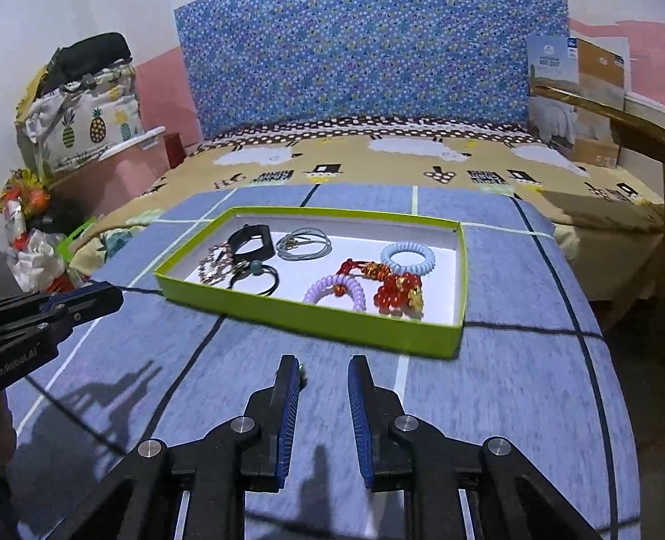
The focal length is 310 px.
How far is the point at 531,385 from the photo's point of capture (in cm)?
16.8

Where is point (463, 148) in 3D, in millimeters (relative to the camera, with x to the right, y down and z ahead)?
(450, -423, 932)

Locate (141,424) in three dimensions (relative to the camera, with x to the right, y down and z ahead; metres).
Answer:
(-0.135, 0.108, 0.166)

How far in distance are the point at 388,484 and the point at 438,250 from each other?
0.28 metres

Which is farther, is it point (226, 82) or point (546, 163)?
point (226, 82)

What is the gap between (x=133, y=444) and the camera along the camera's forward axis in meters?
0.15

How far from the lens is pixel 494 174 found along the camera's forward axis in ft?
2.29

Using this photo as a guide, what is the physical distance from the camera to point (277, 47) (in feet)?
3.76

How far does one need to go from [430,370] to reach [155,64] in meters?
1.86

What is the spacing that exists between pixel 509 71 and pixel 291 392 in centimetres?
160.1

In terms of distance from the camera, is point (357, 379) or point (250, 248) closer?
point (357, 379)

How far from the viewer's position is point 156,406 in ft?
0.59

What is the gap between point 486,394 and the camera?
6.71 inches

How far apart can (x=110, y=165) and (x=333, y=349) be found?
3.727ft

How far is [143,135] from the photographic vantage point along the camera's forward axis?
96.9cm

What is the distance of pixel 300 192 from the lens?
0.47 meters

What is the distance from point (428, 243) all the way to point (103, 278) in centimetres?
41.1

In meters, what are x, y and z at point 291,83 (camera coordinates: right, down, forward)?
(-0.186, -0.889, 1.255)

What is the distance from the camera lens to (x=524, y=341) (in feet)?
0.65

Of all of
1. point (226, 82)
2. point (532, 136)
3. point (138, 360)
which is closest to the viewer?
point (138, 360)

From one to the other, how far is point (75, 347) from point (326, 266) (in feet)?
0.93

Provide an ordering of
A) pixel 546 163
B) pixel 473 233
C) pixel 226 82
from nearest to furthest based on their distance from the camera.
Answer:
pixel 473 233 → pixel 546 163 → pixel 226 82

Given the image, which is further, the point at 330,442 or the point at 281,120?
the point at 281,120
